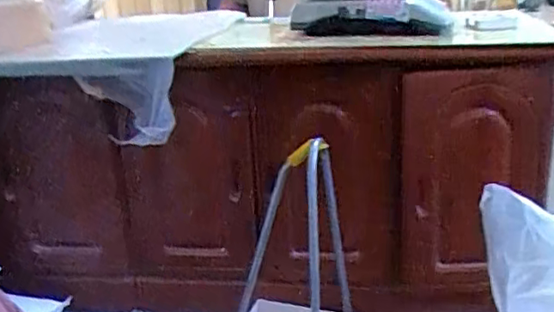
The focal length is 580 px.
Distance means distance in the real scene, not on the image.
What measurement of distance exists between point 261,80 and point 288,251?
1.423 ft

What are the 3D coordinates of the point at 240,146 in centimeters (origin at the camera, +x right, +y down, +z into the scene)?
(-7.9, -2.1, 127.2)

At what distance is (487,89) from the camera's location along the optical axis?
118.2 centimetres

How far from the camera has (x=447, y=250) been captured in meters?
1.307

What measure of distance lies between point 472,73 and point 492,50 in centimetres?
7.1

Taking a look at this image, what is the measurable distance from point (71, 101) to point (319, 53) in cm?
50.0

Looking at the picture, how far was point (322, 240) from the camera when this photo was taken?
4.272 ft

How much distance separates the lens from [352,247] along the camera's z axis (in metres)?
1.418

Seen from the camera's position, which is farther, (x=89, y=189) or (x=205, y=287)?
(x=205, y=287)

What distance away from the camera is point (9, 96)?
3.814ft

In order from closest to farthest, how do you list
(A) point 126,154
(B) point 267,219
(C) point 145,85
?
(C) point 145,85 < (A) point 126,154 < (B) point 267,219

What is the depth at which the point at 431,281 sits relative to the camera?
1360 millimetres

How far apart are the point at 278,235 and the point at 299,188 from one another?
17.2 cm

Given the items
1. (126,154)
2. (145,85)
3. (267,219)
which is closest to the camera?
(145,85)

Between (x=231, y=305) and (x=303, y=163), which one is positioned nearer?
(x=303, y=163)

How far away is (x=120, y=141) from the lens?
1155 mm

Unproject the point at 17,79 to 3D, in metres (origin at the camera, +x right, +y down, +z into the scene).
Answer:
(-0.512, -0.151, 1.152)

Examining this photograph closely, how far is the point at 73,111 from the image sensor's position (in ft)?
3.814

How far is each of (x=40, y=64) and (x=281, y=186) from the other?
0.542m

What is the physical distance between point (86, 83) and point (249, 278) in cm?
58.1

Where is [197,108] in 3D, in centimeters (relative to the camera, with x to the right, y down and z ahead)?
(-17.0, -10.1, 124.3)

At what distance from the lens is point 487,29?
1.275 m

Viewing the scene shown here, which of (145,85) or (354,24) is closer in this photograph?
(145,85)
